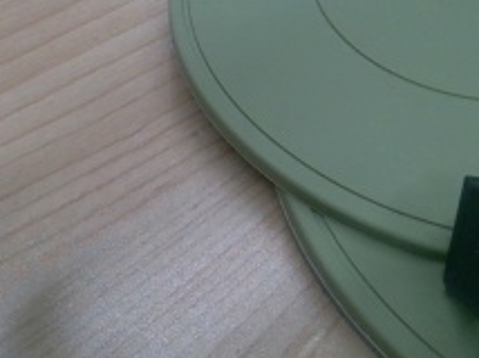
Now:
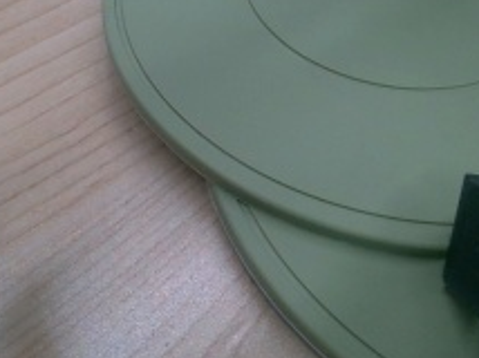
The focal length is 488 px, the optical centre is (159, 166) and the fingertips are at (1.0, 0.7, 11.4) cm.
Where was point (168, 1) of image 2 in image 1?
[238, 4]
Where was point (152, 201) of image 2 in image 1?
[221, 205]
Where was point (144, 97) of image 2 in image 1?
[211, 96]
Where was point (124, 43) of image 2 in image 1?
[191, 42]
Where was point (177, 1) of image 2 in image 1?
[247, 4]
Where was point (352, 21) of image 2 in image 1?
[427, 27]
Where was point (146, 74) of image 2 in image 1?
[213, 74]
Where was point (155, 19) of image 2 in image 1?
[226, 22]
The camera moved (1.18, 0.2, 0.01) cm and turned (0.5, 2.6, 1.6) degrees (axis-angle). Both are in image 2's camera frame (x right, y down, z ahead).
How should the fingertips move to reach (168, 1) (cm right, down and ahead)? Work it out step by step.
Same point in image 1: (238, 4)
Lens distortion: small
Without the rotation = (238, 4) rotated by (-0.5, -2.6, -1.6) degrees = (211, 8)
Disparity in x = 211 - 168 = 43 px
Pixels from centre = 211 - 159 = 52 px
Depth = (focal length * move right - pixels from centre * move ahead) / disparity = (488 * 1.18 - 52 * 0.01) / 43 = (575.84 - 0.52) / 43 = 575.32 / 43 = 13.4 cm
Right of the camera = (x - centre x) * depth / focal length = (168 - 159) * 13.4 / 488 = 0.2 cm
Down from the camera = (y - centre y) * depth / focal length = (1 - 166) * 13.4 / 488 = -4.5 cm
Offset = (right, down, depth) - fingertips = (0.2, -4.5, 13.4) - (1.0, 0.7, 11.4) = (-0.8, -5.2, 2.0) cm
Between the fingers? no
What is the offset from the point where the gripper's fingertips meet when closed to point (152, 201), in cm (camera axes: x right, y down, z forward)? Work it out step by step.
Same point in image 1: (221, 205)
Lens distortion: small
Without the rotation = (221, 205) rotated by (-0.5, -2.6, -1.6) degrees = (200, 208)
Disparity in x = 200 - 152 = 48 px
Pixels from centre = 200 - 159 = 41 px
Depth = (focal length * move right - pixels from centre * move ahead) / disparity = (488 * 1.18 - 41 * 0.01) / 48 = (575.84 - 0.41) / 48 = 575.43 / 48 = 12.0 cm
Right of the camera = (x - centre x) * depth / focal length = (152 - 159) * 12.0 / 488 = -0.2 cm
Down from the camera = (y - centre y) * depth / focal length = (201 - 166) * 12.0 / 488 = 0.9 cm
Offset = (right, down, depth) - fingertips = (-0.2, 0.9, 12.0) - (1.0, 0.7, 11.4) = (-1.2, 0.2, 0.6) cm
Between the fingers? maybe
